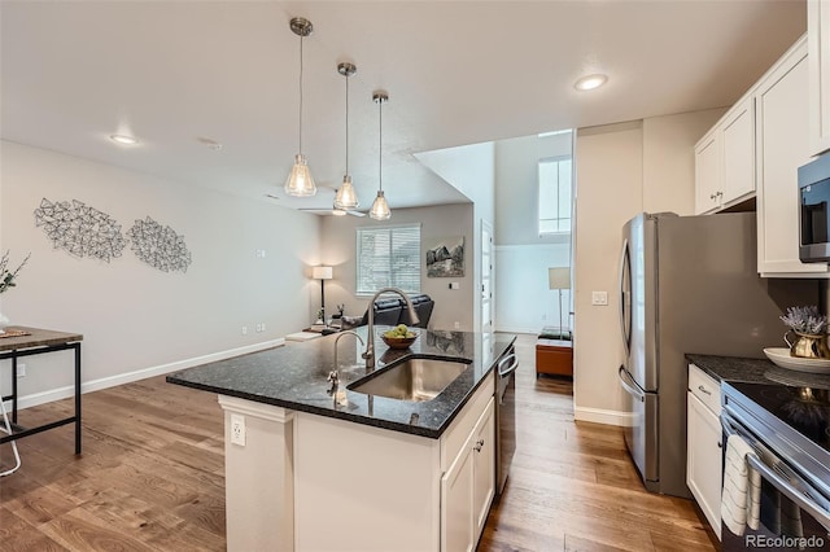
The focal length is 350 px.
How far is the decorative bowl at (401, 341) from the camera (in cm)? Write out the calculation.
Opposite edges: (381, 338), (417, 337)
Actual size ≈ 21.3 cm
Apparent size = √((417 - 381)² + (338 - 337)²) = 36 px
Distance from the camera = focal length · actual size / apparent size = 350 · 21.3 / 36 = 207.1 cm
